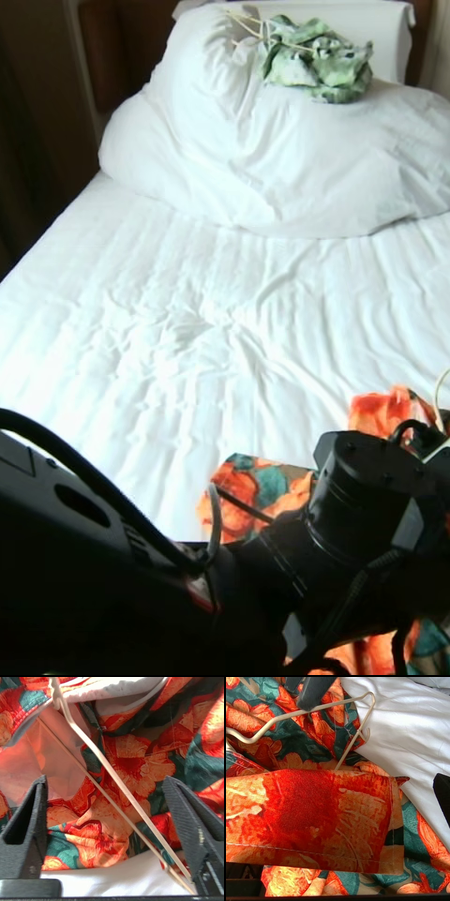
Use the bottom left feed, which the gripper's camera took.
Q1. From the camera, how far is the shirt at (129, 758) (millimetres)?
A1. 231 millimetres.

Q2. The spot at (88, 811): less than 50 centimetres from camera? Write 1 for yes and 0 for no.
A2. 1

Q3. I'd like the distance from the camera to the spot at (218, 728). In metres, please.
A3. 0.17 metres.

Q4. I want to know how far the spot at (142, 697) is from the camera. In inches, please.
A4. 7 inches.

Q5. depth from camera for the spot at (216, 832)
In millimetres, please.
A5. 84 millimetres.

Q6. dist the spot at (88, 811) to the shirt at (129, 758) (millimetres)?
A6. 84 millimetres.

